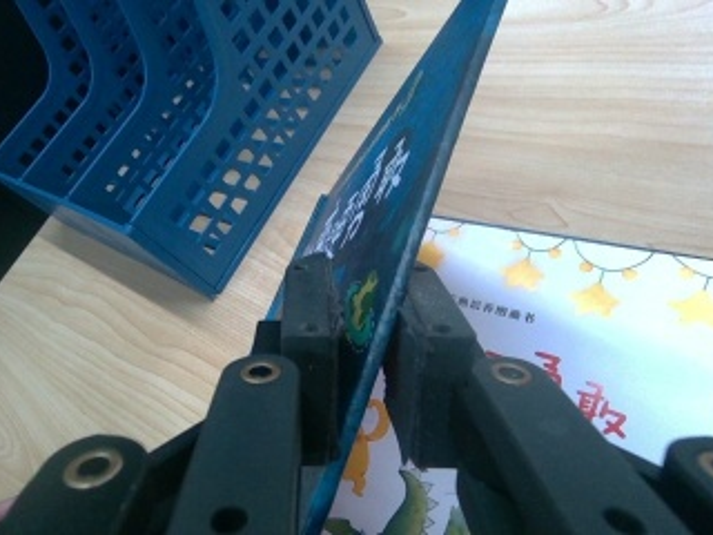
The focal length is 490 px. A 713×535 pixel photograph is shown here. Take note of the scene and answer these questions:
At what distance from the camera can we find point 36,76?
1.03m

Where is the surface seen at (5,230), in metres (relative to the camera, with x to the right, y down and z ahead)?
(-0.810, -0.085, 1.048)

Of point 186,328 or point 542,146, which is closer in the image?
point 542,146

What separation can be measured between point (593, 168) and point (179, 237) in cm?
24.4

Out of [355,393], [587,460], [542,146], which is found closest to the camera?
[587,460]

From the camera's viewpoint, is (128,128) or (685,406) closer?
(685,406)

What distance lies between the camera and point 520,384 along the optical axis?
72mm

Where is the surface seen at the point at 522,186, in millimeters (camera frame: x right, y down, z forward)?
(95, -47, 288)

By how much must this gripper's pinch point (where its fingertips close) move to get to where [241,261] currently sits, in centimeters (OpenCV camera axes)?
(-8.2, -1.0, 23.2)

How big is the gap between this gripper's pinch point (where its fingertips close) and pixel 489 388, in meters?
0.05

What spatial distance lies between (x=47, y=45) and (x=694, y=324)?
0.52 meters

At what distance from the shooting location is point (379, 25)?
426 mm

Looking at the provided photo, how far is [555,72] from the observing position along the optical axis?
322 mm

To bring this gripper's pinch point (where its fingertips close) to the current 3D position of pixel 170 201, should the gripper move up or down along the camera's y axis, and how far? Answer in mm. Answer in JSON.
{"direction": "up", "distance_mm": 46}

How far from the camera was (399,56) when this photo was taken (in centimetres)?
39.3

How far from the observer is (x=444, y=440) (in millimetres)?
81

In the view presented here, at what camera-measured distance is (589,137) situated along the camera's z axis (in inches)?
11.35

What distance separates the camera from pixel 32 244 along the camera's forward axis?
47.2 cm

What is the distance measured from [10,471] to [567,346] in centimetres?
37.8

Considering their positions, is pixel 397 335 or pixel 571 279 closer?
pixel 397 335

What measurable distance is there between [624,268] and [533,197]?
0.06 meters

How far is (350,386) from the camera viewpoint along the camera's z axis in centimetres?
8.7

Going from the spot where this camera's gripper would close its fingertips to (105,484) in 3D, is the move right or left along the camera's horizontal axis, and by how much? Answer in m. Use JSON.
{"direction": "left", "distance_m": 0.027}

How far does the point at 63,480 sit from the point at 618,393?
0.730ft

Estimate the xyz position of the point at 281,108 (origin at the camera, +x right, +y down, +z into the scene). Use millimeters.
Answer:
(-53, -113, 341)

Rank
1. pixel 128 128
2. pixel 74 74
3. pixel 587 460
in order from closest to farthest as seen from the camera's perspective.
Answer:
1. pixel 587 460
2. pixel 128 128
3. pixel 74 74

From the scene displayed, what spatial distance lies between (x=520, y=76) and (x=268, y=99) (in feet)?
0.56
